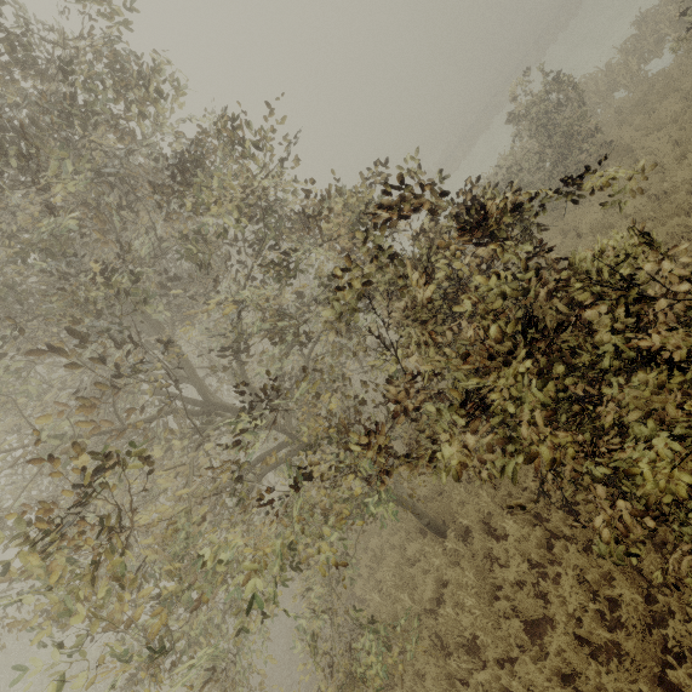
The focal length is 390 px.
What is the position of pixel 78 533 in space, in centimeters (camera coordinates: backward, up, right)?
(-345, -160, -229)

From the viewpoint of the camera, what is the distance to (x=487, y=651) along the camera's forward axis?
6833 millimetres

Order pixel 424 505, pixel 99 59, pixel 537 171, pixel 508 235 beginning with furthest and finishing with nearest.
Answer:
pixel 537 171
pixel 424 505
pixel 99 59
pixel 508 235

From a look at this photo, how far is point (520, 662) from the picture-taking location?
634 centimetres

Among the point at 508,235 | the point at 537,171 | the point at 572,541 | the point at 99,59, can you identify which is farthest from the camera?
the point at 537,171

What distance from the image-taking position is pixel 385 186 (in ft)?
10.8

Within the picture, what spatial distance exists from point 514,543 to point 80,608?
7.03 metres

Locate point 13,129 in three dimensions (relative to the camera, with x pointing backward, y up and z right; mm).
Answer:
(-4125, 2321, -3532)

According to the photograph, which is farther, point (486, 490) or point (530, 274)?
point (486, 490)

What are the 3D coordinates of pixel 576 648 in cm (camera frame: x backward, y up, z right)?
(-579, -443, 339)

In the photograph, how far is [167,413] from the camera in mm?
6793

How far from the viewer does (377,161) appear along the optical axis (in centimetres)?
612

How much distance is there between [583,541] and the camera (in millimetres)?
6732

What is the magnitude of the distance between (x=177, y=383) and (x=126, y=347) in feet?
11.5

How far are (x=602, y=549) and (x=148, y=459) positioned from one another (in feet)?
12.4

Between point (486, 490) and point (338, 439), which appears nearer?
point (338, 439)

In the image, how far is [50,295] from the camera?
16.3ft

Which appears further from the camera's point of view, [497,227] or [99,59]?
[99,59]

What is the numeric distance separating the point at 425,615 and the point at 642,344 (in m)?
8.38

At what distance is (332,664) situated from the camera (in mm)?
7017
